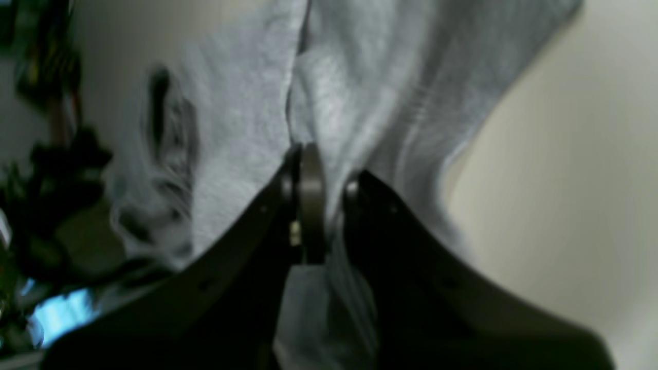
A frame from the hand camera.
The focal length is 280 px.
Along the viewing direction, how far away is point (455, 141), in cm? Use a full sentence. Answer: Point (455, 141) is at a depth of 10.8 cm.
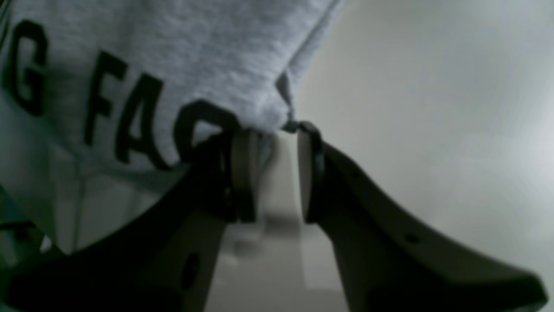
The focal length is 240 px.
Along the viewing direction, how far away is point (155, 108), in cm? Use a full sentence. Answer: Point (155, 108) is at a depth of 13.2 cm.
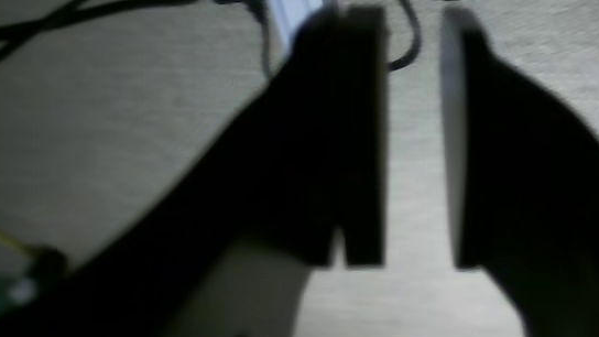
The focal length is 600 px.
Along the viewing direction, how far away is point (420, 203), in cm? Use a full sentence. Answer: Point (420, 203) is at a depth of 90.5 cm.
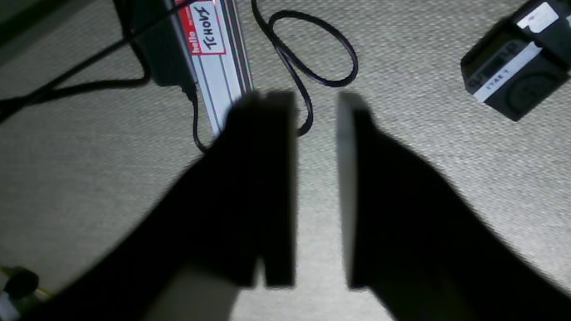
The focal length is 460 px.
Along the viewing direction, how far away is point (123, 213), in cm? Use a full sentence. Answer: Point (123, 213) is at a depth of 96.7 cm.
